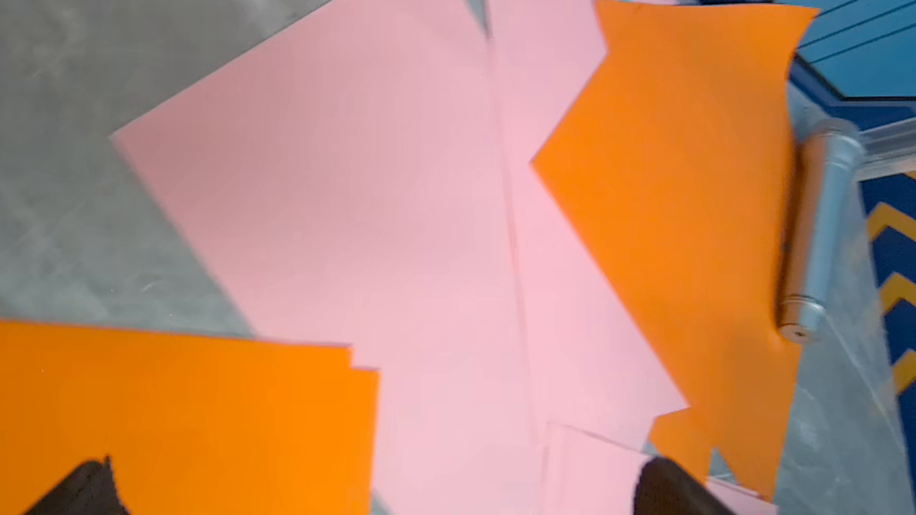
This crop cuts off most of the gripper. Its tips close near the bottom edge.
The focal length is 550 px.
### Which direction, left or right, aligns the end effector with the bright orange paper near <665, 160>? Reply in plain English.
Right, as far as I can tell.

### How much farther forward along the gripper's axis is the bright orange paper near <665, 160> than the fingertips? Reply in plain English.
About 0.305 metres.

